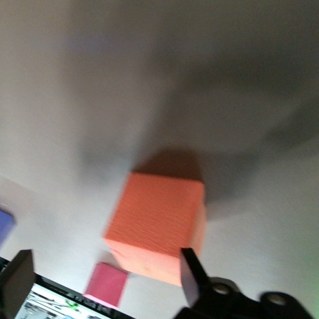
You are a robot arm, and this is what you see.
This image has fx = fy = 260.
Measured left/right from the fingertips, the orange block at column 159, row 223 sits 34 millimeters to the right.
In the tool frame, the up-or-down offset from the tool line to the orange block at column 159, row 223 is 17 millimeters up.
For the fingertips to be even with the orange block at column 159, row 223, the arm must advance 9 millimeters.
